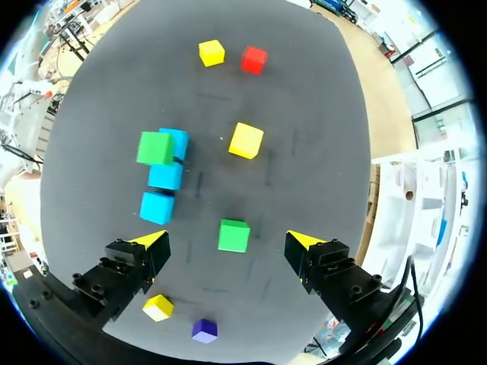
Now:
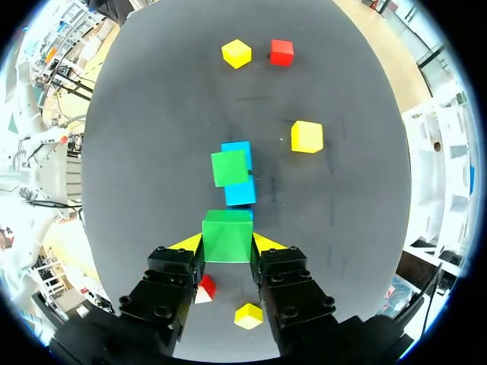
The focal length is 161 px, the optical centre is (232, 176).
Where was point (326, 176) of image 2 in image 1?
[259, 186]
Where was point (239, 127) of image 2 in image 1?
[187, 119]
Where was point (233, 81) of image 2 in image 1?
[199, 77]
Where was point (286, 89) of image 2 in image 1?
[245, 94]
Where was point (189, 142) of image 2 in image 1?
[142, 122]
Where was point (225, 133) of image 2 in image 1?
[173, 122]
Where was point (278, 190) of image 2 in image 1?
[204, 186]
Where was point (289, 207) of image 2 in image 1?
[212, 206]
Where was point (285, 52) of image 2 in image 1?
[255, 60]
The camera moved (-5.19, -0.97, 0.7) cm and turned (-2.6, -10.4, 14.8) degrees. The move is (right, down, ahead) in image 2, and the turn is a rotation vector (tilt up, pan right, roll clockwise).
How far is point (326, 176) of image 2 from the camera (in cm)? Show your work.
In image 1: (259, 186)
Lens distortion: too large to triangulate
Depth by eye ≈ 18.6 cm
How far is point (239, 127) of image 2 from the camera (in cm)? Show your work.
In image 1: (187, 119)
Lens distortion: too large to triangulate
Depth by eye ≈ 19.9 cm
